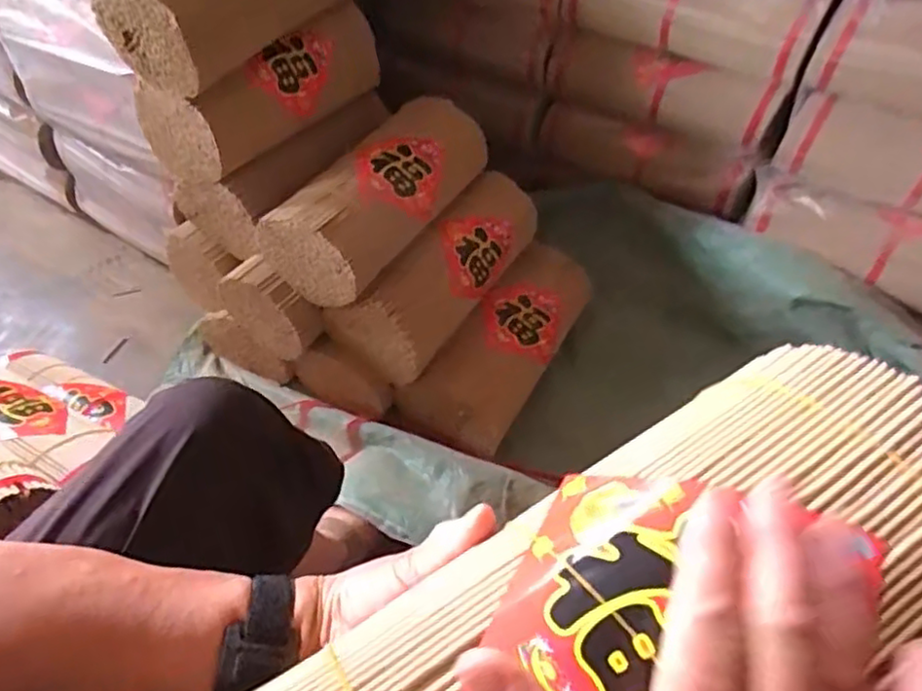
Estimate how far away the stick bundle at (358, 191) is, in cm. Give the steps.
Endpoints: (282, 278), (477, 124)
Actual span ≈ 33.2 cm
Apparent span = √((477 − 282)² + (278 − 124)²) = 248 px
Focal length ≈ 660 px
Distance from the camera = focal length × actual span ÷ apparent span = 660 × 33.2 ÷ 248 = 88.4 cm
